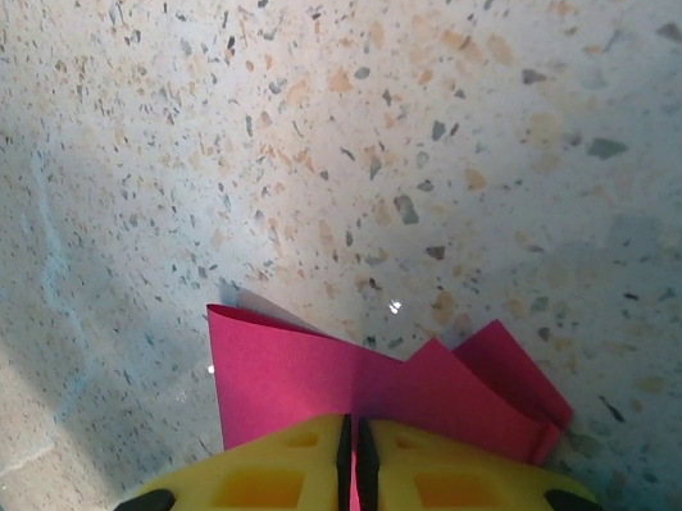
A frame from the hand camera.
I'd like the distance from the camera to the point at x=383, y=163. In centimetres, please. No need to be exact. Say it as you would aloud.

seven centimetres

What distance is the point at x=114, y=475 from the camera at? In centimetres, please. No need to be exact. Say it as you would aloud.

twenty centimetres

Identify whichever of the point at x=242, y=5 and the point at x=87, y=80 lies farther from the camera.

the point at x=87, y=80

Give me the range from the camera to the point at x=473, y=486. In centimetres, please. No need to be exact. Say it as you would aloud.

seven centimetres

